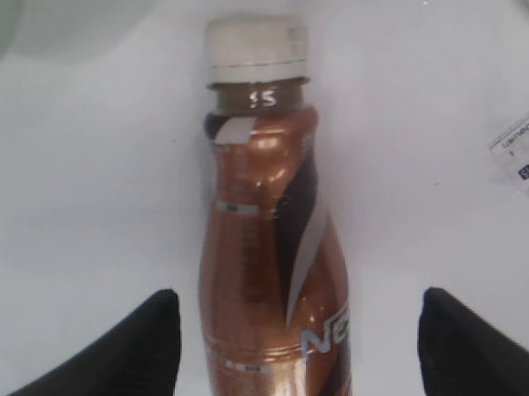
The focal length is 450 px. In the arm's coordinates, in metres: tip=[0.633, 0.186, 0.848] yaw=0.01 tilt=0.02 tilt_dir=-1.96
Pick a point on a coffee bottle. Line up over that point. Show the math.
Coffee bottle: at (273, 299)
Going straight down, the gripper lands at: (300, 274)
Offset right in the picture ≈ -0.009 m
Offset up in the picture ≈ -0.008 m
Picture right, in the arm's axes = (cos(yaw), sin(yaw)) = (cos(0.01), sin(0.01)) = (1.000, 0.010)
Picture up, in the arm's axes = (-sin(yaw), cos(yaw)) = (-0.010, 1.000)
Move = offset right × picture right + offset up × picture up = -0.009 × (1.000, 0.010) + (-0.008) × (-0.010, 1.000) = (-0.009, -0.008) m
Target = tip + move = (0.633, 0.186) + (-0.009, -0.008) = (0.624, 0.178) m
Length of the move = √((-0.009)² + (-0.008)²) = 0.012 m
Lined up before moving (within 0.02 m)? 0.012 < 0.02, so yes
